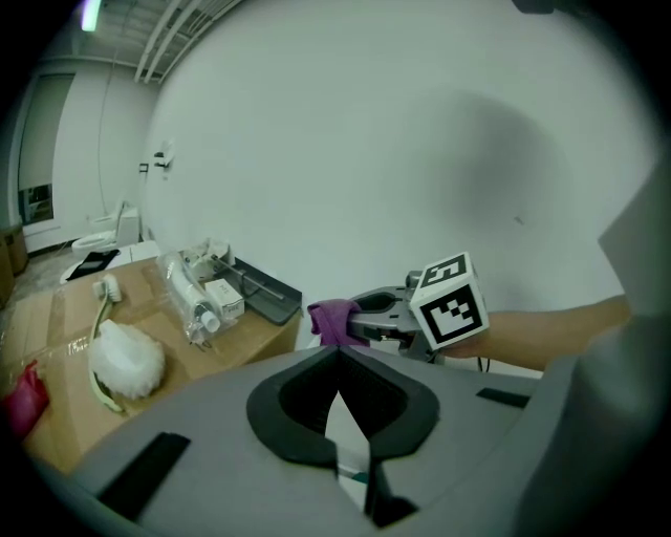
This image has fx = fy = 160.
**What's the distance from my viewpoint to the surface at [260, 224]?
(1) 0.445 m
(2) 0.205 m**
1

**Is the surface at [386, 156] more in the foreground than the surface at [327, 174]?
(1) Yes
(2) No**
1

**Estimate the distance from the camera to the surface at [249, 232].
(1) 0.749 m
(2) 0.472 m**
2

**depth from camera for the surface at [260, 154]
(1) 0.724 m
(2) 0.389 m**
2

**What's the distance from my viewpoint to the surface at [238, 141]?
(1) 0.409 m
(2) 0.790 m
(3) 0.212 m**
1

**What depth does the camera see the surface at [468, 170] at?
(1) 0.224 m
(2) 0.133 m**
1

**how far is the surface at [249, 232] from the surface at [468, 170] in real life
(1) 0.328 m
(2) 0.596 m**
2

